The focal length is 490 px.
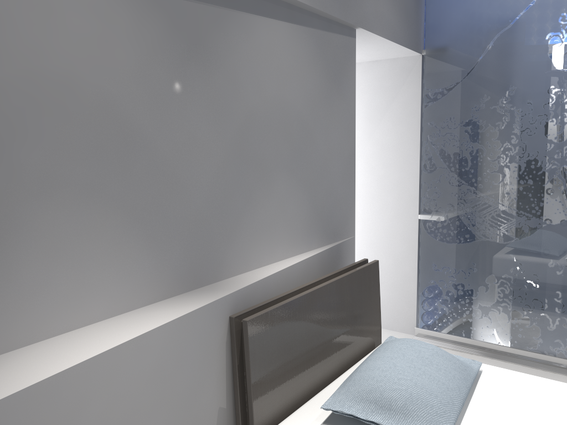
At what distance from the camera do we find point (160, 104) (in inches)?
61.5

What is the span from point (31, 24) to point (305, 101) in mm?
1249

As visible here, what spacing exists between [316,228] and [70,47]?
1.40m

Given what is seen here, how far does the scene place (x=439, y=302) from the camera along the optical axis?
3.45 m

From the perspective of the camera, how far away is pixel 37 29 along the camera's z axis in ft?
4.05

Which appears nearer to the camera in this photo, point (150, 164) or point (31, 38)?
point (31, 38)

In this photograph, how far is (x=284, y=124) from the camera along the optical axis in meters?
2.11

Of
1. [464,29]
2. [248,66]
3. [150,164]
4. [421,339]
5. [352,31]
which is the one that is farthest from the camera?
[421,339]

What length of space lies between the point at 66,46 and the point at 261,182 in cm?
92

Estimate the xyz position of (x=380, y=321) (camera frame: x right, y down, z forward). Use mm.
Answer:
(494, 556, 2496)

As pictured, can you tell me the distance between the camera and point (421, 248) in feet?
11.4

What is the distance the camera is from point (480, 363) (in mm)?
2103

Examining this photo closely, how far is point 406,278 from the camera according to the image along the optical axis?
11.8 ft

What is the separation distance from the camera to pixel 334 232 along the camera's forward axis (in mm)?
2527

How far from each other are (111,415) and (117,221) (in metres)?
0.54

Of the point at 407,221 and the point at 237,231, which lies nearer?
the point at 237,231

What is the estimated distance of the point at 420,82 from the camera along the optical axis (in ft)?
11.0

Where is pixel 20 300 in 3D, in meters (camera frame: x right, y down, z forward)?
(-0.67, 0.22, 1.25)

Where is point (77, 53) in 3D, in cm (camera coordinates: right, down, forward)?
(-56, -43, 133)

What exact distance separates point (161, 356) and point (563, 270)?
2574 millimetres

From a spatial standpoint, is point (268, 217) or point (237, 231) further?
point (268, 217)

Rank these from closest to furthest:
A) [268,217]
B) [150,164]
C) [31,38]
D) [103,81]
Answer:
[31,38], [103,81], [150,164], [268,217]

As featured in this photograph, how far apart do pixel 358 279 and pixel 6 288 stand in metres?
1.50
